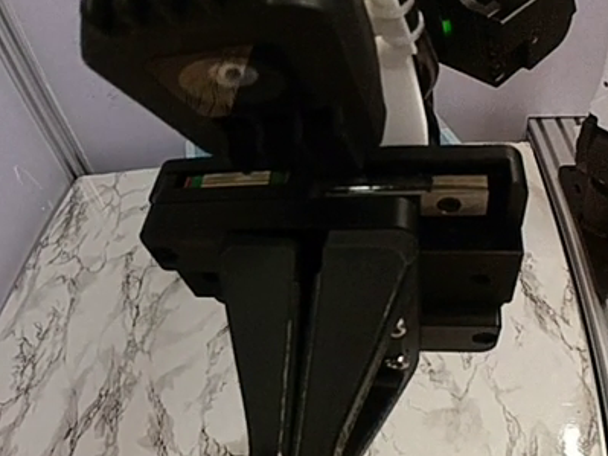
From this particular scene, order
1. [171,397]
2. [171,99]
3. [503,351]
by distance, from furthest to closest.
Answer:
[171,397] > [503,351] > [171,99]

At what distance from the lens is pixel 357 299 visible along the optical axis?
0.107 metres

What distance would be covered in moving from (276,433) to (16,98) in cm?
77.1

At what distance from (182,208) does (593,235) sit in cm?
51.2

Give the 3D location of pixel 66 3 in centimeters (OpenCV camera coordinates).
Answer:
(-33.0, -31.9, 62.4)

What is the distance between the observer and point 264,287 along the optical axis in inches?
4.46

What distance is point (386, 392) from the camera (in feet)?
0.458

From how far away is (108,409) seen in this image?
1.569ft

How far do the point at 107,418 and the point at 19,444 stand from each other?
11.4 centimetres

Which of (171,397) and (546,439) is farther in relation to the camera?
(171,397)

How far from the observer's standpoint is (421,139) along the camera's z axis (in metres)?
0.127

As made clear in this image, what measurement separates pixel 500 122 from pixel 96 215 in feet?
1.979

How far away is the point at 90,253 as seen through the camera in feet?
2.152

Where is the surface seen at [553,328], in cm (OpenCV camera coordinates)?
(24.2, 9.5, 45.1)

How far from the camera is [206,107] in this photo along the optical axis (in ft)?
0.252

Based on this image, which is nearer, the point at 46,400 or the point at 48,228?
the point at 46,400

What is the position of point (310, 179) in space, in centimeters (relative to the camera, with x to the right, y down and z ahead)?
(0.1, -1.2, 12.4)

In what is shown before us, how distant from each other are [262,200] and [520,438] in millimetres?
373

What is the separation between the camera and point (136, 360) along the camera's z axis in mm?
518

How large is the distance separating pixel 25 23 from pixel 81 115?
0.581ft

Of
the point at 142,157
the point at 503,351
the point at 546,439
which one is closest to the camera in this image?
the point at 546,439

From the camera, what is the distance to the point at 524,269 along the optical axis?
1.664 feet

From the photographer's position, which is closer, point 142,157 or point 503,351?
point 503,351
